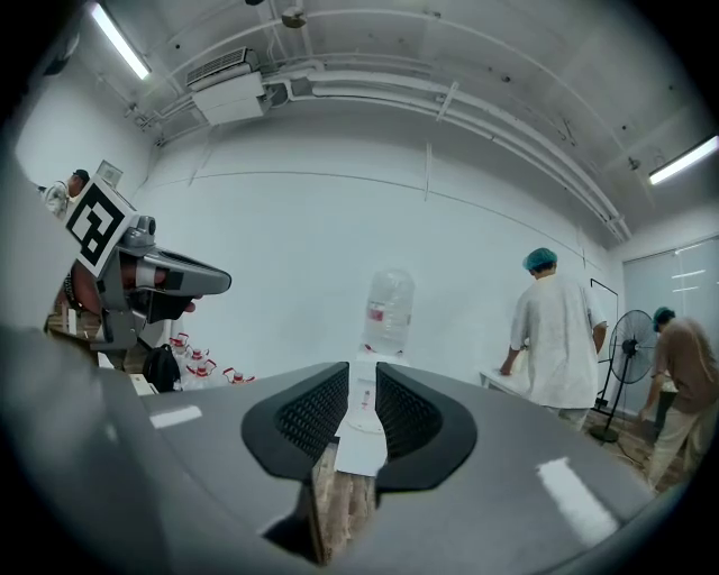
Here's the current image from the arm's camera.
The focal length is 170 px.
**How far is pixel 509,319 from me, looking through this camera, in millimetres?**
1096 millimetres.

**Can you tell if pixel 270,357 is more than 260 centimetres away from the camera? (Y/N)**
N.

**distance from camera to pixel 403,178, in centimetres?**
125.0 centimetres.

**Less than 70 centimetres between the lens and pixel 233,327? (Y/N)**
N.

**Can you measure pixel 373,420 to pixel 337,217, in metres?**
1.340 metres.

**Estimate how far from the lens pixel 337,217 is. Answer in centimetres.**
121.0 centimetres.

